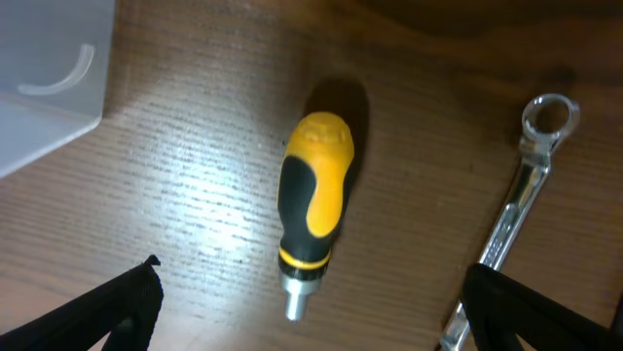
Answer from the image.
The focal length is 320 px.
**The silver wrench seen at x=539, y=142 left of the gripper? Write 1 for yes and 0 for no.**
0

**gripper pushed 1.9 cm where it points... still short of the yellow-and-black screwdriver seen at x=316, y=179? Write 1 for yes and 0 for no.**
1

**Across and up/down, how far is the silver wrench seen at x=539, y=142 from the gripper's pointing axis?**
0.104 m right and 0.025 m up.

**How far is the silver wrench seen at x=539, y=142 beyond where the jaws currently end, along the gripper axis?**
0.063 m.

